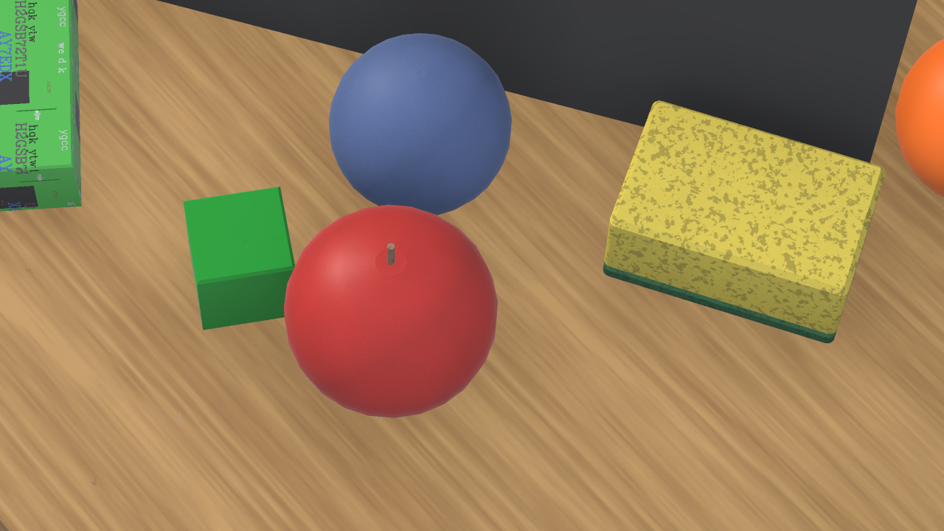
### camera to the ball seen at 420,123 distance pls
Answer in centimetres.
92.3 cm from the camera.

### Looking at this photo, what's the depth of the cube seen at 240,256? Answer in centimetres.
I'd say 92.4 cm.

### How far away does the sponge seen at 742,220 sit from the point where this was shot? Answer in centimetres.
Depth: 93.3 cm.

### Tell me if the spot at 574,503 is beyond 120 cm from the camera. True or false?
false

### Please tell me the depth of the spot at 841,231 as seen from the camera. Answer in centimetres.
The camera is 93.2 cm from the spot at 841,231.

### Estimate depth: the spot at 271,41. Answer in centimetres.
Approximately 101.3 cm.

